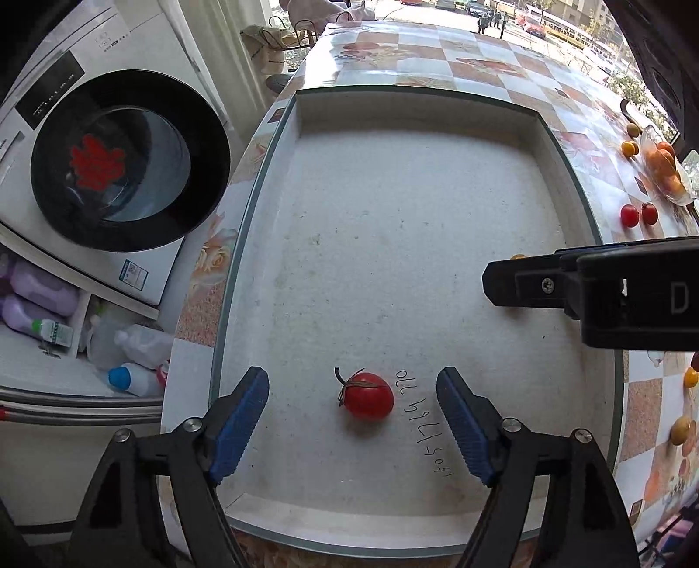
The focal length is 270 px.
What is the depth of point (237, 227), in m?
0.174
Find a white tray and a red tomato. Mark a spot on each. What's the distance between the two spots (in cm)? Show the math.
White tray: pixel (393, 227), depth ≈ 15.5 cm
Red tomato: pixel (366, 396), depth ≈ 11.0 cm
Offset in the image plane ≈ 8.6 cm
Depth offset = 15.5 - 11.0 = 4.5 cm
Straight-line distance = sqrt(offset in the image plane^2 + depth offset^2) = sqrt(8.6^2 + 4.5^2) = 9.7 cm
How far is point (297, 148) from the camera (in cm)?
18.6
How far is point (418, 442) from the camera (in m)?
0.118
